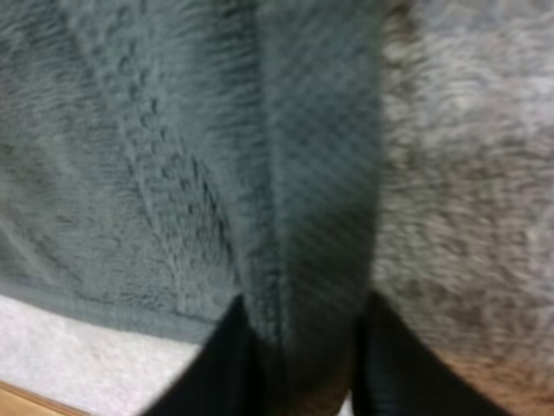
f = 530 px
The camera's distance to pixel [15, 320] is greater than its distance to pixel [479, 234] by 0.124 m.
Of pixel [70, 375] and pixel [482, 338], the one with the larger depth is pixel [70, 375].
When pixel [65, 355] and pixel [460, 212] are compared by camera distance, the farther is pixel [65, 355].
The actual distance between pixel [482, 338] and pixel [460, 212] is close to 0.028 m.
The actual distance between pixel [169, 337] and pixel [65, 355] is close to 0.068 m.
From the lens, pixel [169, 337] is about 0.170 m away.
